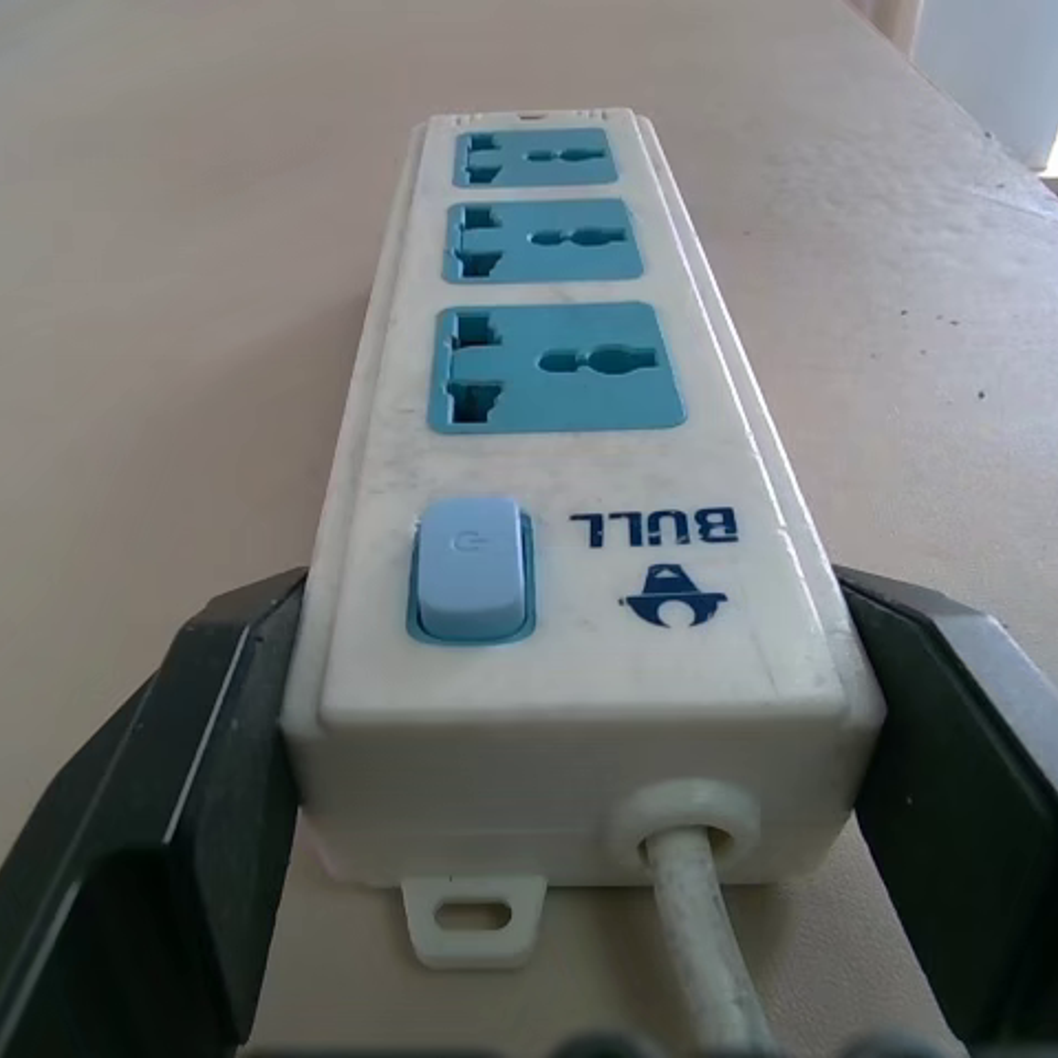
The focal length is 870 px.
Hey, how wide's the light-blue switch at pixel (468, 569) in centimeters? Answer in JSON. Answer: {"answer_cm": 1.2}
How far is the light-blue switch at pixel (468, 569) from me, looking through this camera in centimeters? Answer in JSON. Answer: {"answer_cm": 8.6}
